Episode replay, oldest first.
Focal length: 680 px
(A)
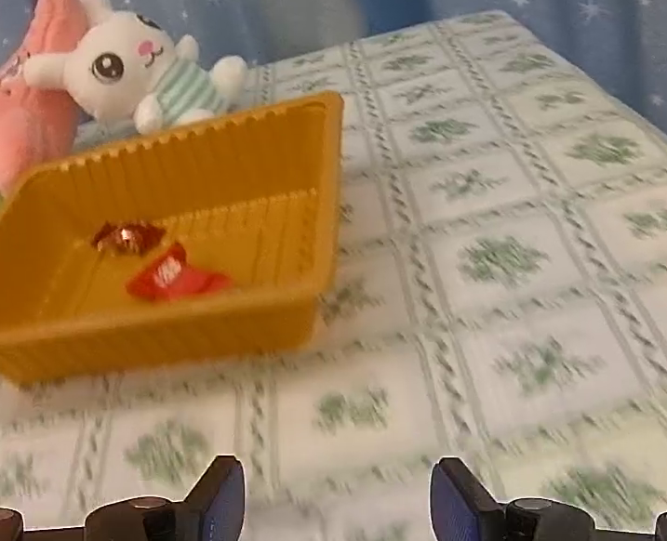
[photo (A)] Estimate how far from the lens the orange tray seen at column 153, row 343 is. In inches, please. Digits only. 14.7
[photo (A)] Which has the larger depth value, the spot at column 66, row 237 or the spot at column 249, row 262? spot at column 66, row 237
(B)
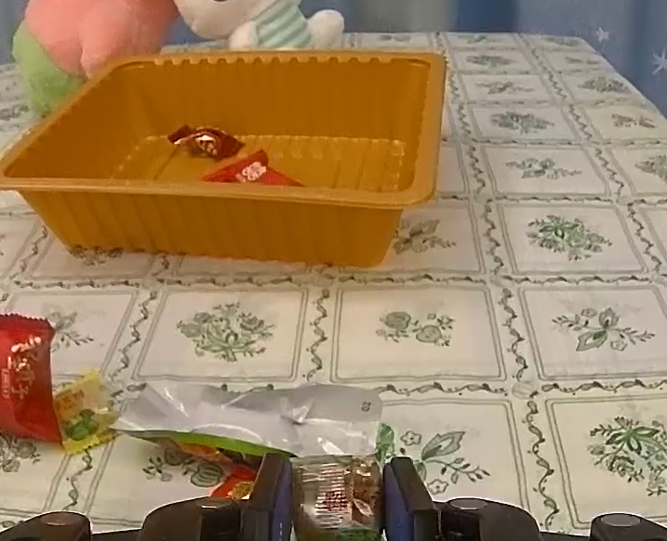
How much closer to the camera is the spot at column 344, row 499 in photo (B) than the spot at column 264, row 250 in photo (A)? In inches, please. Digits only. 13.6
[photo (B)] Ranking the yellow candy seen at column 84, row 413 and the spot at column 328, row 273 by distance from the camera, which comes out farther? spot at column 328, row 273
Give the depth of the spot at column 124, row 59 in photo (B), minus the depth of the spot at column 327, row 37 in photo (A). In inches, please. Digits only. -9.4
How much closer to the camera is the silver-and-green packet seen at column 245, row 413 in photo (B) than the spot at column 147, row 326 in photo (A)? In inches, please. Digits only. 2.5
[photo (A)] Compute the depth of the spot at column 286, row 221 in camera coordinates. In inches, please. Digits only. 19.1
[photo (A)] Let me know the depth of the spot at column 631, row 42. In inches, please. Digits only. 31.8
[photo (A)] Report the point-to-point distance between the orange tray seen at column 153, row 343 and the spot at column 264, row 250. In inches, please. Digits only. 4.7
